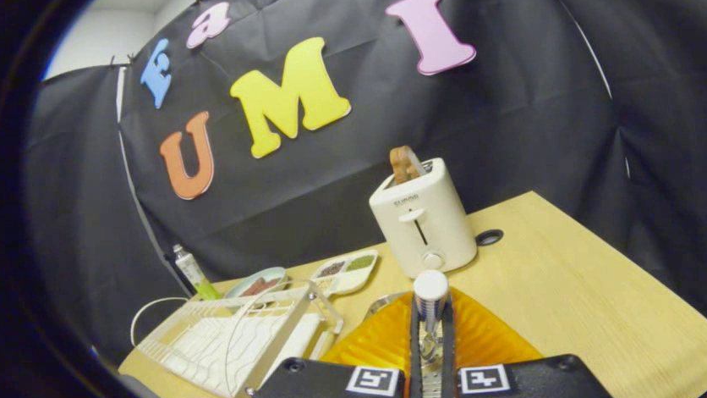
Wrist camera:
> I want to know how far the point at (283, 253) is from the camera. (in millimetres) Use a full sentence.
Relative to the camera, the point at (283, 253) sits at a depth of 827 mm.
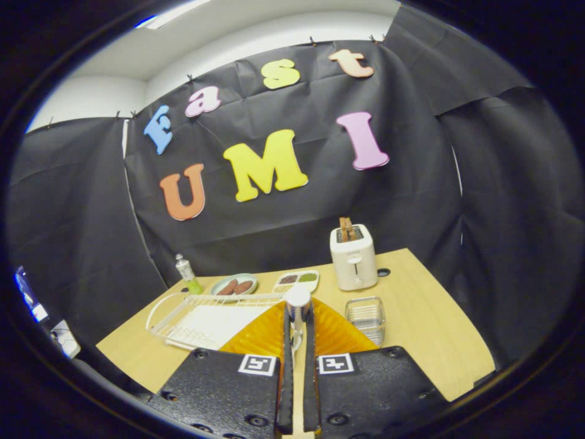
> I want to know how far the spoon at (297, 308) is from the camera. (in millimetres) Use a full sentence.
Relative to the camera, the spoon at (297, 308) sits at a depth of 102 mm.
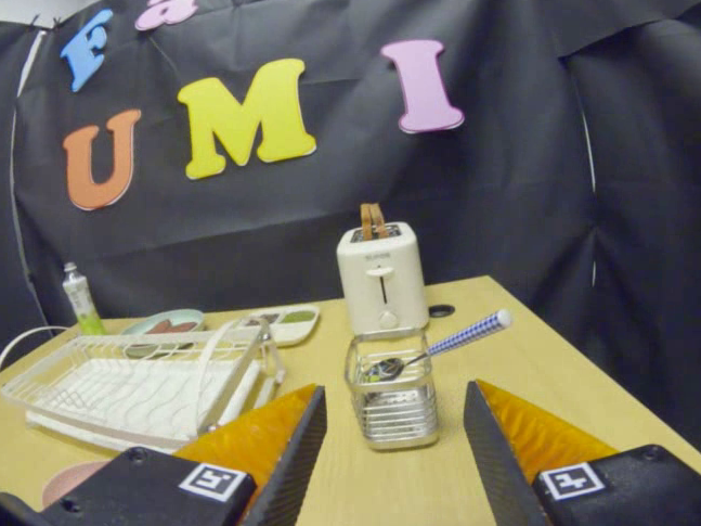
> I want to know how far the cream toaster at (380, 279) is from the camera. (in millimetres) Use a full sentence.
Relative to the camera, the cream toaster at (380, 279) sits at a depth of 480 mm.
